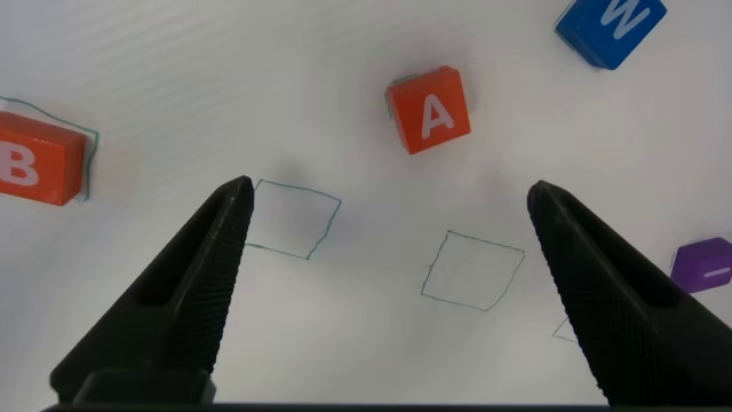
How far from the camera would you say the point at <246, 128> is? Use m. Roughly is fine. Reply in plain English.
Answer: From the lens, the point at <246, 128> is about 0.17 m away.
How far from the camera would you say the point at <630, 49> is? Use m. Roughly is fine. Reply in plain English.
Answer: From the lens, the point at <630, 49> is about 0.16 m away.
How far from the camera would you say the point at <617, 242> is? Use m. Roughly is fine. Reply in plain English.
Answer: From the lens, the point at <617, 242> is about 0.09 m away.
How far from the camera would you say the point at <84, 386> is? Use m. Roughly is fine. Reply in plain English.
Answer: From the lens, the point at <84, 386> is about 0.06 m away.
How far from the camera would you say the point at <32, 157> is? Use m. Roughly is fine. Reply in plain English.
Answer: From the lens, the point at <32, 157> is about 0.14 m away.
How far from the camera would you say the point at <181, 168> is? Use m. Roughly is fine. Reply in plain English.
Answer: From the lens, the point at <181, 168> is about 0.17 m away.
